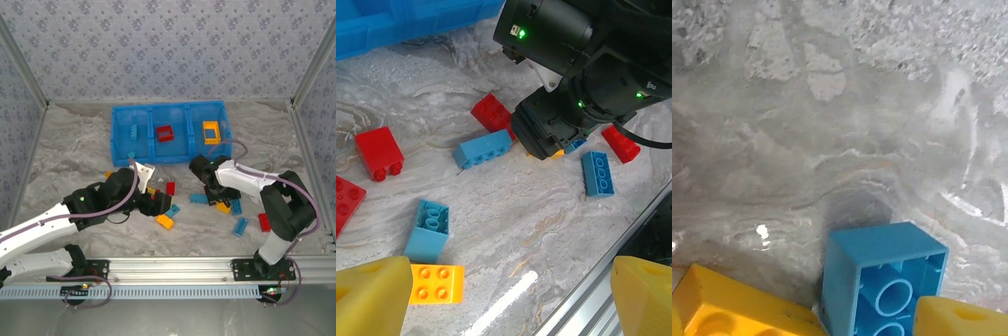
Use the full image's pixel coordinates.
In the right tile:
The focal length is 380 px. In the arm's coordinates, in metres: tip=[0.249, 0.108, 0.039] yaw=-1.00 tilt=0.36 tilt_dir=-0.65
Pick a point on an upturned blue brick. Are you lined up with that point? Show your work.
Upturned blue brick: pixel (880, 319)
Where the gripper would land: (765, 259)
Error right in the picture ≈ 0.028 m
Error up in the picture ≈ -0.014 m
Picture right, in the arm's axes = (cos(yaw), sin(yaw)) = (cos(-1.00), sin(-1.00)) = (0.540, -0.841)
Picture up, in the arm's axes = (-sin(yaw), cos(yaw)) = (0.841, 0.540)
Move = error right × picture right + error up × picture up = 0.028 × (0.540, -0.841) + (-0.014) × (0.841, 0.540) = (0.003, -0.031) m
New position = tip + move = (0.249, 0.108) + (0.003, -0.031) = (0.252, 0.077) m
Distance to move = √(0.003² + (-0.031)²) = 0.031 m
Lined up (within 0.02 m)? 0.031 ≥ 0.02, so no
